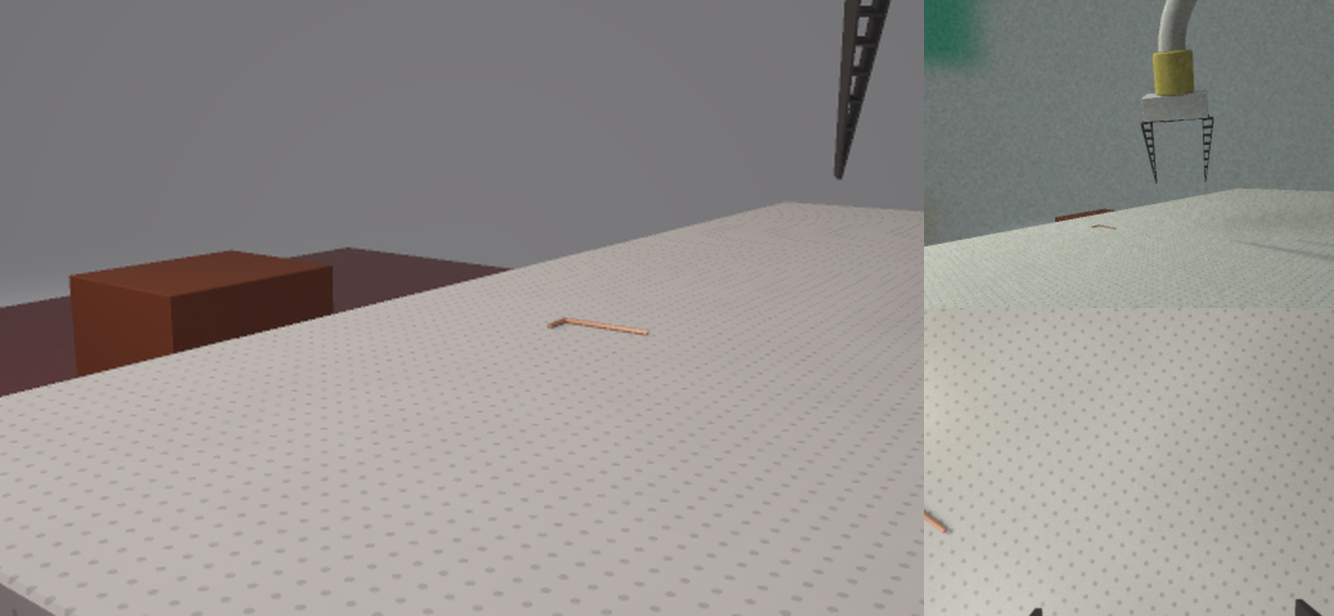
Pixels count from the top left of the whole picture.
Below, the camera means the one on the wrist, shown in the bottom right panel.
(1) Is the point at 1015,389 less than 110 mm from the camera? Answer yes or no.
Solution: No
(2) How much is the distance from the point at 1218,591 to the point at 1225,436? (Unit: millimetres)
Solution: Going straight from the point at 1218,591 to the point at 1225,436 covers 107 mm.
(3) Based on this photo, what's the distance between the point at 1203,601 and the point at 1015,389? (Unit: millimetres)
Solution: Measured point to point, the point at 1203,601 and the point at 1015,389 are 202 mm apart.
